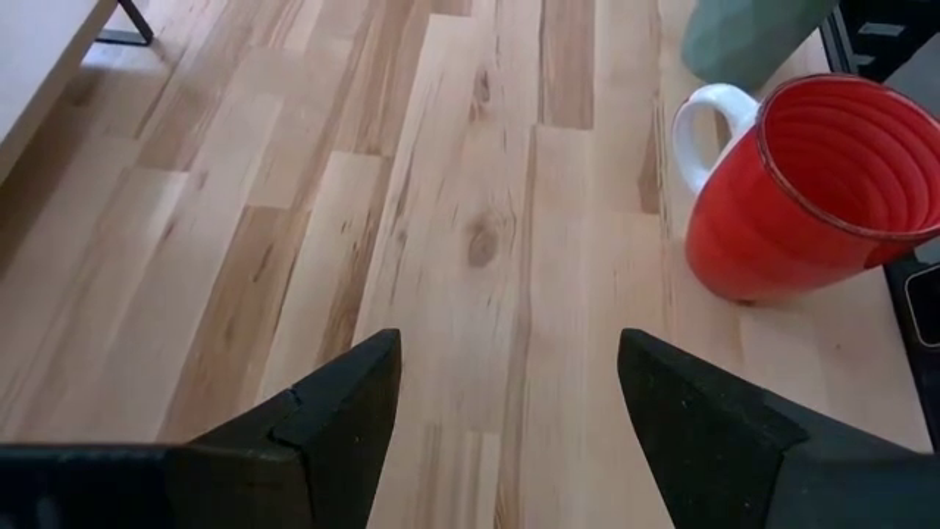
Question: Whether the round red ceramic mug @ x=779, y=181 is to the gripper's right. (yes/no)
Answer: yes

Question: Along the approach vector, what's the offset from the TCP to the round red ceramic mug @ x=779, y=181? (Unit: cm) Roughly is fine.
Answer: about 10 cm

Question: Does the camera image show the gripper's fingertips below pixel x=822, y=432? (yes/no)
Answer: no

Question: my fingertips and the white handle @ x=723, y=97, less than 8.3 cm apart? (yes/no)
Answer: no

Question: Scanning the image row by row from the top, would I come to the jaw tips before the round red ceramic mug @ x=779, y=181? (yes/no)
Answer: no

